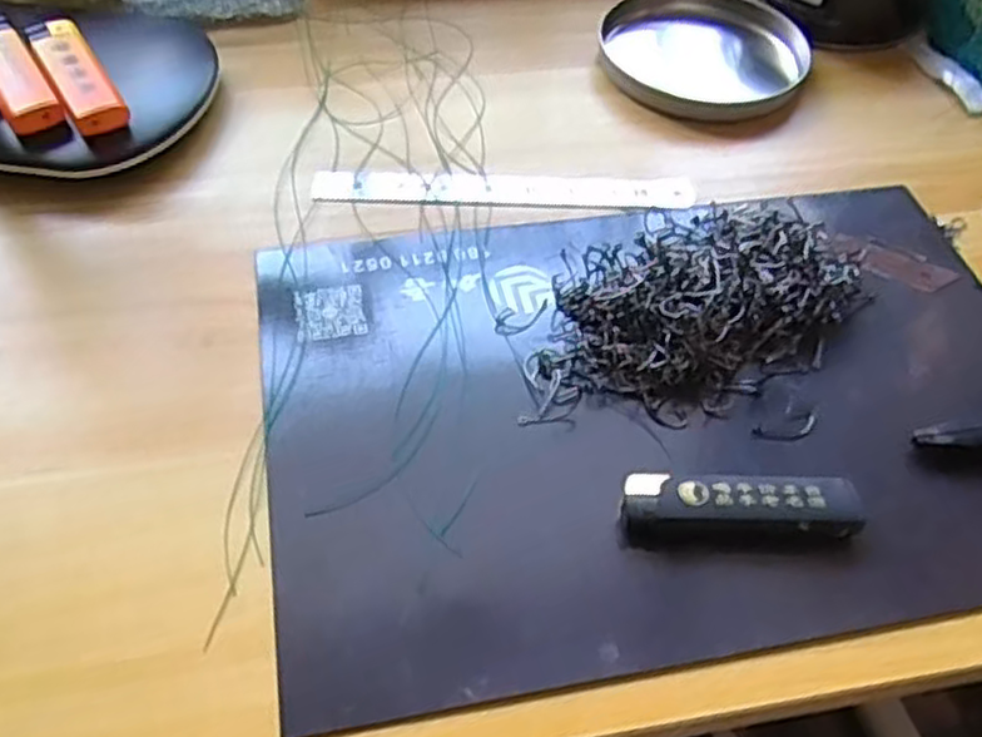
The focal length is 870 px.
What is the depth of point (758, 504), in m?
0.285
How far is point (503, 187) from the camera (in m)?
0.400
